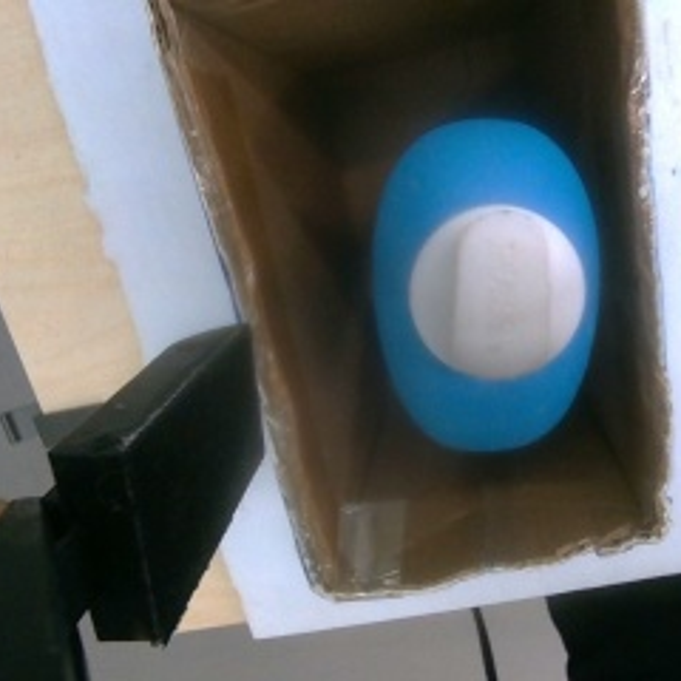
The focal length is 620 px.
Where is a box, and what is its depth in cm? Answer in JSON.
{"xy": [307, 126], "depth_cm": 23.7}
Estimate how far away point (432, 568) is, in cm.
16.6
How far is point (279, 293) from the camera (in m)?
0.165
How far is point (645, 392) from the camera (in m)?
0.149
